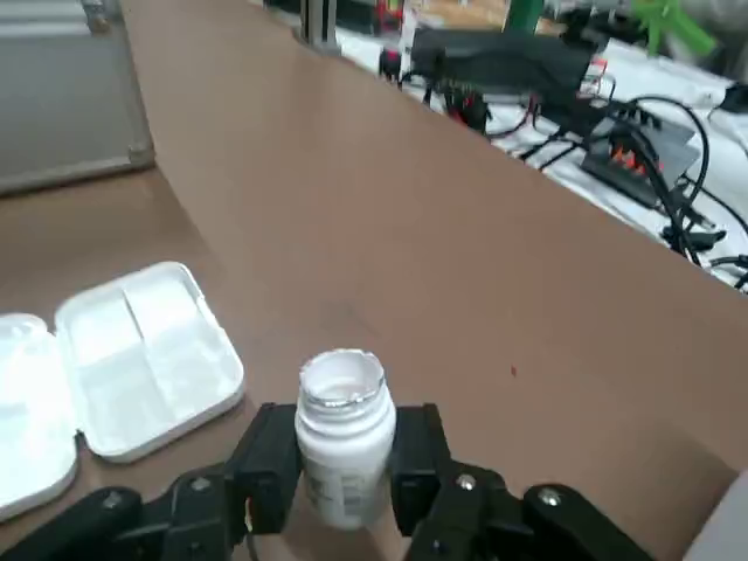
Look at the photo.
<question>How far should the jaws open to grab the bottle? Measure in cm.</question>
<answer>2.6cm.</answer>
<question>How far off is the pillbox from whoever took this picture? Measure in cm.</question>
<answer>23.4cm.</answer>
<question>Give the true size of the bottle along its longest axis. Measure in cm.</question>
<answer>5.4cm.</answer>
<question>What's the as-the-crow-flies distance from the bottle located at [344, 440] to the pillbox located at [116, 361]? Measure in cm.</question>
<answer>17.3cm.</answer>
<question>How far does the bottle lie from the point of view of this shot? Measure in cm.</question>
<answer>11.7cm.</answer>
